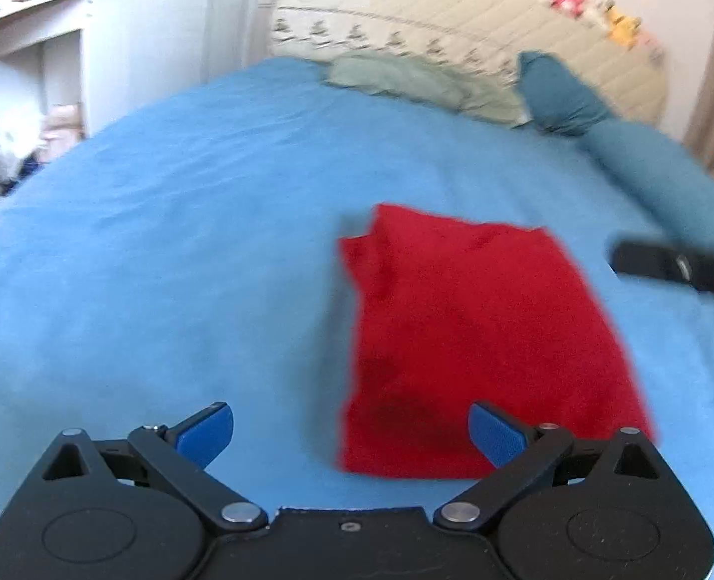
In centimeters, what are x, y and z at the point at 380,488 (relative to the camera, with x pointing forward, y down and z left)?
(16.6, 9.9, -1.2)

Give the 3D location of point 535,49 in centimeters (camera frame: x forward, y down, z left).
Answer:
(115.2, -100.4, -72.3)

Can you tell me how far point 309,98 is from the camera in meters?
0.765

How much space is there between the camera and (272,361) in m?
0.214

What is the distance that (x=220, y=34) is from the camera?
3.700 ft

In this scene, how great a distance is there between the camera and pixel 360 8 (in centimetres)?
116.2

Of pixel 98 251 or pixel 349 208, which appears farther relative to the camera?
pixel 349 208

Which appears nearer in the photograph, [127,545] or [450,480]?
[127,545]

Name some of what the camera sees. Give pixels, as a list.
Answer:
- toys [598,5]

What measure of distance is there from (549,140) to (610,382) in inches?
41.47

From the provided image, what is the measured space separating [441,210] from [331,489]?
0.338 meters

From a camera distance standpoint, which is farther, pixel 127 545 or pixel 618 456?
pixel 618 456

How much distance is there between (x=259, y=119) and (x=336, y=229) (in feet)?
1.215

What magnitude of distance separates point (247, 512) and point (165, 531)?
0.64 inches

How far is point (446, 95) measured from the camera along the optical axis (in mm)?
1006

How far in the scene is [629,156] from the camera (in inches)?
30.14

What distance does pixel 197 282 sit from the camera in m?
0.254

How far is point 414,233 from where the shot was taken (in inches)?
12.86
